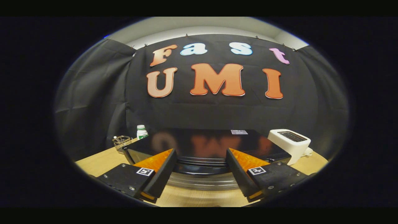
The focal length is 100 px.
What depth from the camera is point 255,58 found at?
1.949 feet

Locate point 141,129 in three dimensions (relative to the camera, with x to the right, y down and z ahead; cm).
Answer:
(-24.8, 6.2, 36.6)

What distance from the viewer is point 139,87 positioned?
28.96 inches

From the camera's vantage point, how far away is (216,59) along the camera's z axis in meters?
0.638

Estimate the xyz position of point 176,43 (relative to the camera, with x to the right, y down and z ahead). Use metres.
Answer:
(-0.230, -0.769, 0.672)

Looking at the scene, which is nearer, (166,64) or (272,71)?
(272,71)

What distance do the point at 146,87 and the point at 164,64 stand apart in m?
0.264

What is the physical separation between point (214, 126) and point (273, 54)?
91.9 centimetres

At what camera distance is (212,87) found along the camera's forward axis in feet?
2.167

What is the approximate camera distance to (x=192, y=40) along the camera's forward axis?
0.651 m

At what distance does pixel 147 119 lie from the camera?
0.762 m

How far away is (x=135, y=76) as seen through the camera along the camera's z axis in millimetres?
723

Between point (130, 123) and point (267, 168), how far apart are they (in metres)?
1.016

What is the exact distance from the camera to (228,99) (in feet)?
2.153

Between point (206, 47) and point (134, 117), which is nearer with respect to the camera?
point (206, 47)

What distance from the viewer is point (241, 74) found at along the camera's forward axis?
0.623 meters

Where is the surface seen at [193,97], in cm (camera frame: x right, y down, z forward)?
(-5.7, -14.6, 68.8)

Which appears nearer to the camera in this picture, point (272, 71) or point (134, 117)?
point (272, 71)

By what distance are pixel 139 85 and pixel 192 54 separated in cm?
53.8

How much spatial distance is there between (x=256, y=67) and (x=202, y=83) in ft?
1.459

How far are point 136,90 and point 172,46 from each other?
55.9cm
